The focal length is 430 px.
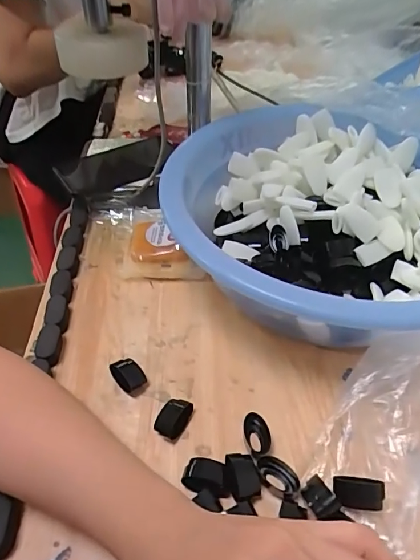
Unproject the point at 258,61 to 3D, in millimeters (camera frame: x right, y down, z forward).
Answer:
(112, -501, 986)

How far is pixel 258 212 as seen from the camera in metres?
0.505

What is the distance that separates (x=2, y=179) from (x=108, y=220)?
1.191 m

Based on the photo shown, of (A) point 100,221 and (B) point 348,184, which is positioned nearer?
(B) point 348,184

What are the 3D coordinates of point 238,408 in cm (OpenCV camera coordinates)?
(2.5, 11.0, 36.6)

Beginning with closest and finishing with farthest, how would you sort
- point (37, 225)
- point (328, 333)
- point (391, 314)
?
point (391, 314) < point (328, 333) < point (37, 225)

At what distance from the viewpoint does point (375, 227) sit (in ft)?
1.478

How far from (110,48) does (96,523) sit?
0.439m

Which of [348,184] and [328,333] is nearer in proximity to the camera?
[328,333]

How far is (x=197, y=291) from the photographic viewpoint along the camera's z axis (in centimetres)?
46.5

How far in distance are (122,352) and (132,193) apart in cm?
22.9

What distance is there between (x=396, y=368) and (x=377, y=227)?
0.587 feet

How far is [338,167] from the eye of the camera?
495mm

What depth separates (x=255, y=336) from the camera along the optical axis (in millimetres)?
417

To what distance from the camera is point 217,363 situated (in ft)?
1.297

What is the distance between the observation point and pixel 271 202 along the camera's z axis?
0.483 metres

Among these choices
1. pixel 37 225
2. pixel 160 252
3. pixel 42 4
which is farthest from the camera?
pixel 37 225

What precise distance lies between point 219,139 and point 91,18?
7.36 inches

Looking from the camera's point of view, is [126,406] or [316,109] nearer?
[126,406]

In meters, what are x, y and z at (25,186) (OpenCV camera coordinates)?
(-0.424, -0.214, 0.985)

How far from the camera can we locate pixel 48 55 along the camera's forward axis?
2.004 feet

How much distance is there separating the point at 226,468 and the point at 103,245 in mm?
303

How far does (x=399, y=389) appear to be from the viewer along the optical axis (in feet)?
1.104
